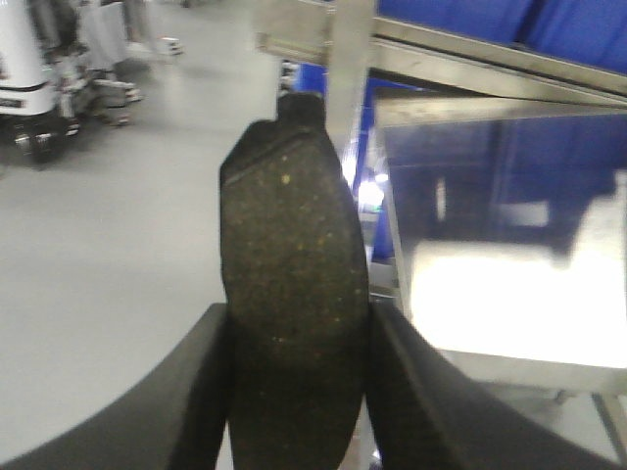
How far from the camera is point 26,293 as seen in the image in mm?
1454

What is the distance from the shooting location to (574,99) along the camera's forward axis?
816 millimetres

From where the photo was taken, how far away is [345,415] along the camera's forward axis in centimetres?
11.4

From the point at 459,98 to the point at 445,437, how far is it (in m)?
0.80

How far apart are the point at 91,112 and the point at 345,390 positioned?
7.695 ft

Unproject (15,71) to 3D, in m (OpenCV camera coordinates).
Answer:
(-1.002, -0.503, 1.712)

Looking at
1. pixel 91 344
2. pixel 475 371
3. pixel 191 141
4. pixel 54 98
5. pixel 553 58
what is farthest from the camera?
pixel 191 141

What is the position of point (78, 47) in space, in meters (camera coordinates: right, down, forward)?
(-0.937, -0.709, 2.061)

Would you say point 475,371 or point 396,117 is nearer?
point 475,371

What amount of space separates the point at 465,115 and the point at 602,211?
252 mm

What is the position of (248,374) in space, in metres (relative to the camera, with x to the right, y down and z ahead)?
(-0.012, 0.037, 0.111)

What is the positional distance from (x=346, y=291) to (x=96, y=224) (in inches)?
69.50

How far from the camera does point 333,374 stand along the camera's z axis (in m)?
0.11

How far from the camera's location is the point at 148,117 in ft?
7.72

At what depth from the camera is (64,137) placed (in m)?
2.04

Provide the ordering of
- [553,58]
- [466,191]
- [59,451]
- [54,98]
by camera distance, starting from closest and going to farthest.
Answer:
[59,451] → [466,191] → [553,58] → [54,98]

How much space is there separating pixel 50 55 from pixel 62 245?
79.5cm

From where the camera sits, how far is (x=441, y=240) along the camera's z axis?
49.6cm

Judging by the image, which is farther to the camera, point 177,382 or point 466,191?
point 466,191

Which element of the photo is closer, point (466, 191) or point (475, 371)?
point (475, 371)

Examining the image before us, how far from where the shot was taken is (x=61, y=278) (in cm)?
150.6

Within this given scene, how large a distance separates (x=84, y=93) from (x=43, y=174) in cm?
40.0

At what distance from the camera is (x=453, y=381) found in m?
0.08
